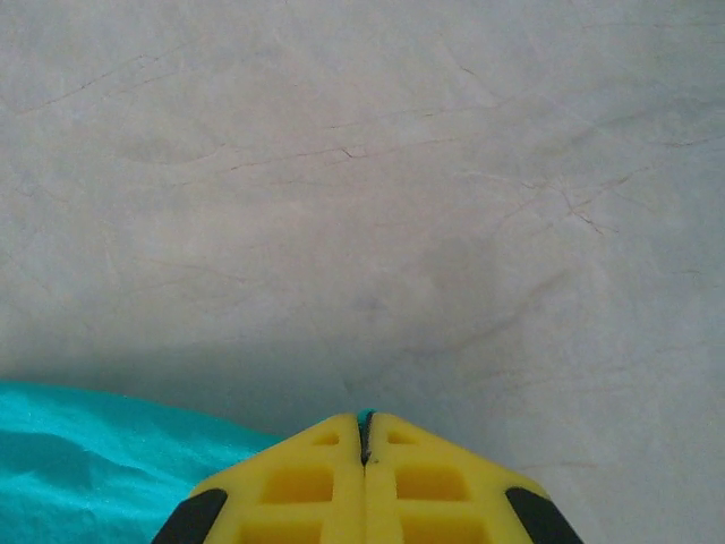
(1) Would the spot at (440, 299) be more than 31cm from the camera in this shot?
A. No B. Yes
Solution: A.
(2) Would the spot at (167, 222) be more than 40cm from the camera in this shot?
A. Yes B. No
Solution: B.
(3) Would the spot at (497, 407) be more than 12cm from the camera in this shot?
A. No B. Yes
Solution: B.
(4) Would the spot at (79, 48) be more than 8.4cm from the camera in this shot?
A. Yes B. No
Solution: A.
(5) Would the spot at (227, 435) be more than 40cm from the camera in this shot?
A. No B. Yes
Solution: A.
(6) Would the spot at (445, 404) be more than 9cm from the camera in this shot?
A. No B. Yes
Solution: B.
